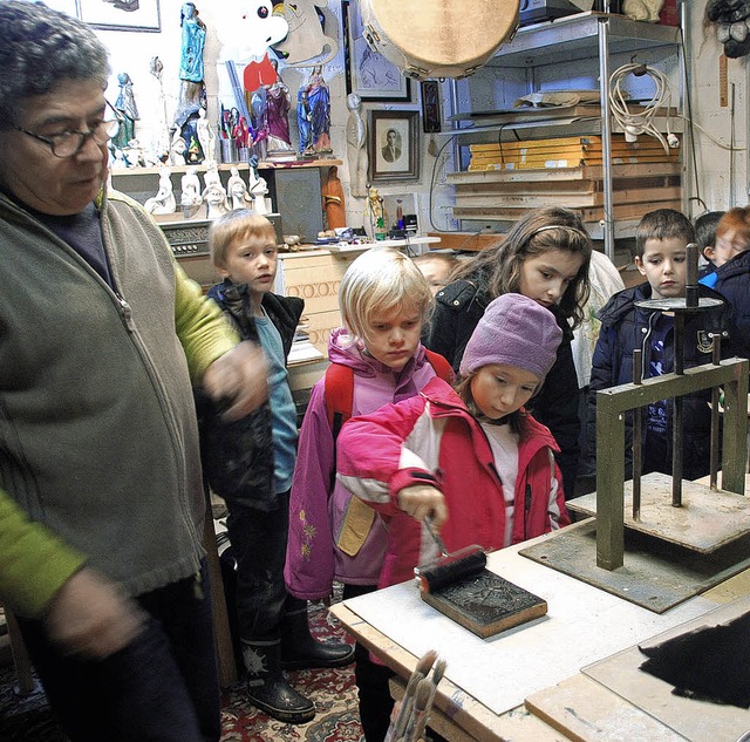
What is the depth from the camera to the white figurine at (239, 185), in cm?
439.1
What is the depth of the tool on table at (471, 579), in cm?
125.5
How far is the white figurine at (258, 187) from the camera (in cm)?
446.1
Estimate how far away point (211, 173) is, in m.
4.289
